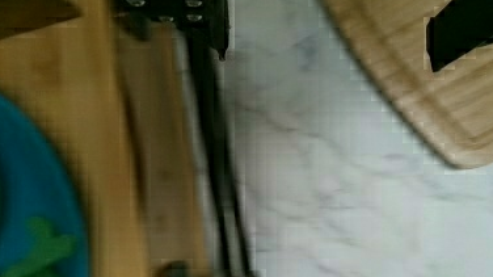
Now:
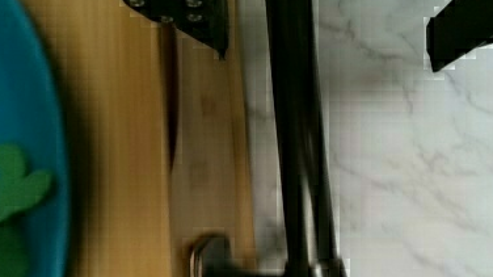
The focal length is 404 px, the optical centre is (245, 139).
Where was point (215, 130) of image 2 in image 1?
[172, 190]
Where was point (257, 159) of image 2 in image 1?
[206, 205]
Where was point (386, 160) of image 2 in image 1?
[295, 201]
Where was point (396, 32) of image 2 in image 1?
[296, 110]
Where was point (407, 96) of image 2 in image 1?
[306, 155]
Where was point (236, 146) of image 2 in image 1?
[189, 198]
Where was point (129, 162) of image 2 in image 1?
[118, 223]
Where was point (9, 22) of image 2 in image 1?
[40, 144]
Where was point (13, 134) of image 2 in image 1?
[42, 211]
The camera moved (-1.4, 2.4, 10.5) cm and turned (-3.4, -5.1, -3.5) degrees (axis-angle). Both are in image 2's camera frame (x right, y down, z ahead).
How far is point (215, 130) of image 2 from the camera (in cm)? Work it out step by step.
Match in image 1: (172, 190)
Lens distortion: small
Corrected for the turn = (172, 190) rotated by (3.4, 5.1, 3.5) degrees = (207, 162)
Shift in y = 162 - 130 = 32 px
Pixels from centre = 162 - 139 = 23 px
Depth = (focal length * move down - pixels from centre * move ahead) / shift = (404 * 2.4 - 23 * 10.5) / 32 = (969.6 - 241.5) / 32 = 728.1 / 32 = 22.8 cm
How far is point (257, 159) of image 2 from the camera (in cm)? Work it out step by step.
Match in image 1: (206, 205)
Lens distortion: small
Corrected for the turn = (206, 205) rotated by (3.4, 5.1, 3.5) degrees = (239, 179)
Shift in y = 179 - 159 = 20 px
Pixels from centre = 179 - 139 = 40 px
Depth = (focal length * move down - pixels from centre * move ahead) / shift = (404 * 2.4 - 40 * 10.5) / 20 = (969.6 - 420) / 20 = 549.6 / 20 = 27.5 cm
